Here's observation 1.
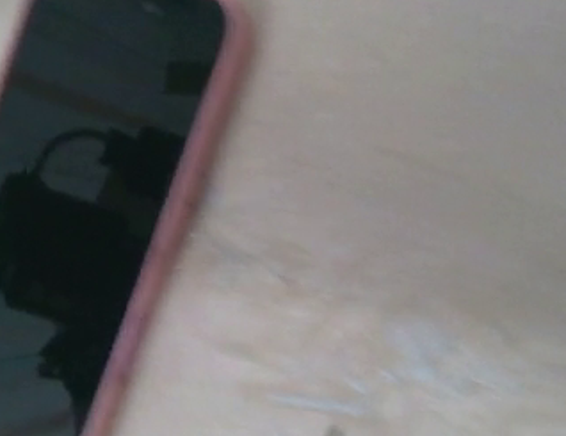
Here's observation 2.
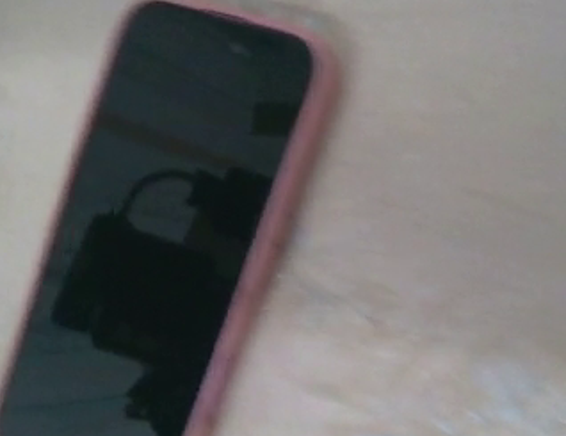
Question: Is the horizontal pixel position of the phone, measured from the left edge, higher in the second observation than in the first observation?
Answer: yes

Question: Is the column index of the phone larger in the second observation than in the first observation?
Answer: yes

